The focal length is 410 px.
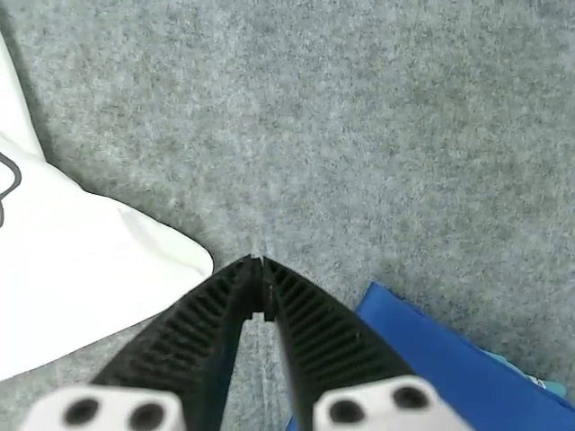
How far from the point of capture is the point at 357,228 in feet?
0.797

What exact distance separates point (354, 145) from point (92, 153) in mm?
149

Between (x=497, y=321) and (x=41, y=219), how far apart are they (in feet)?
0.911

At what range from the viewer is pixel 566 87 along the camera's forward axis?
24.1 cm

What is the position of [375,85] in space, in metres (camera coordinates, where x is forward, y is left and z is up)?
(0.233, -0.053, 0.071)

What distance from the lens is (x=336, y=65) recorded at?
0.757 ft

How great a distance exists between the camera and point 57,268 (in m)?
0.236

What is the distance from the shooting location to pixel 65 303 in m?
0.239

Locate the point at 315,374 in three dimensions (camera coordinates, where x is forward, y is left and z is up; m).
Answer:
(0.087, -0.007, -0.035)

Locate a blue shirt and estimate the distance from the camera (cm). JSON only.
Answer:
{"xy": [449, 360], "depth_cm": 23.5}

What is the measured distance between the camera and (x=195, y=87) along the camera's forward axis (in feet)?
0.750

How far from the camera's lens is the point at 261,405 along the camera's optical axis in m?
0.253

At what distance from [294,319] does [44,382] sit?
0.217 m

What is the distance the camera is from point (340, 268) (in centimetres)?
24.6
